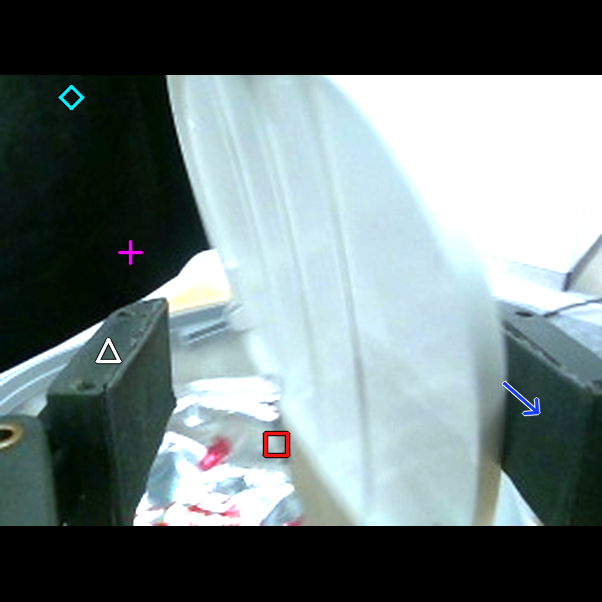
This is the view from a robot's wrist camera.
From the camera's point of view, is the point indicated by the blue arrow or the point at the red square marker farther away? point at the red square marker
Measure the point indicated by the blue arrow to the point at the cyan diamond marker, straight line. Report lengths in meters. 1.4
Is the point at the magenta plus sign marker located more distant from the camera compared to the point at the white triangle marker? Yes
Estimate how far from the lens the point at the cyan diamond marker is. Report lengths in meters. 1.2
